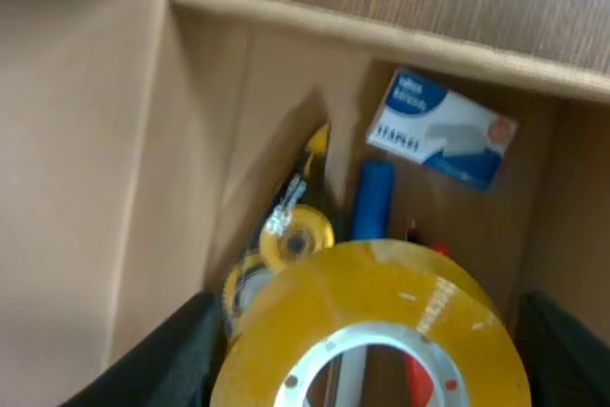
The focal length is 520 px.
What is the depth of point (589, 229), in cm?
17.4
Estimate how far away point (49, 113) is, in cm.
11.4
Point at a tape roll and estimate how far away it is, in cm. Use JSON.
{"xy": [372, 293], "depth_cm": 7.8}
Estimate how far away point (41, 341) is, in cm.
12.1
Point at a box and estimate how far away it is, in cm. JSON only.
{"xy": [97, 97], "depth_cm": 11.2}
